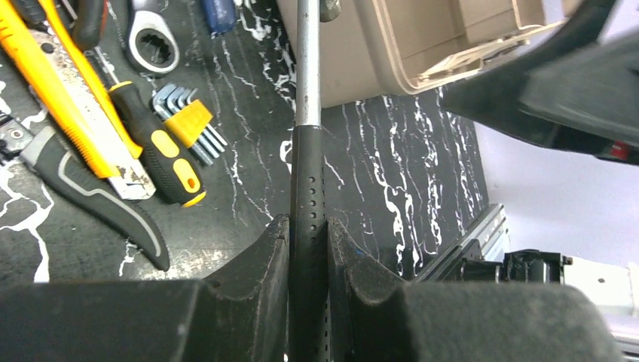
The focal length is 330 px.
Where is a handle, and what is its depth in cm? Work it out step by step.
Position in the image: (62, 173)
Opposite edges: (32, 140), (169, 264)
Size in the image = sqrt((169 - 32)**2 + (264 - 140)**2) = 185 px
Physical size ~ 10.1 cm
Depth = focal length * physical size / size in the image = 330 * 10.1 / 185 = 18.0 cm
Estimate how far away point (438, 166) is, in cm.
53.3
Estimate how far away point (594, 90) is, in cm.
11.5
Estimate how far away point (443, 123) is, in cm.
56.5
